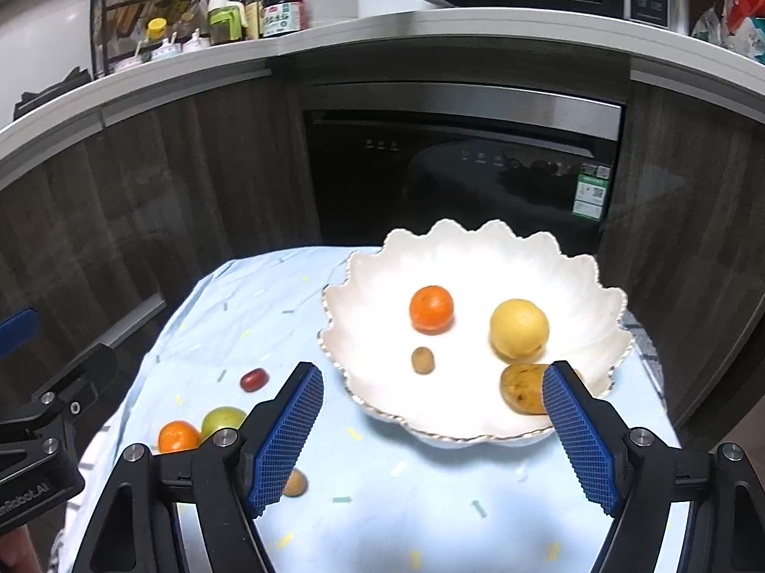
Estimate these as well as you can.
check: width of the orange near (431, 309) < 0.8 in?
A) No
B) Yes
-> A
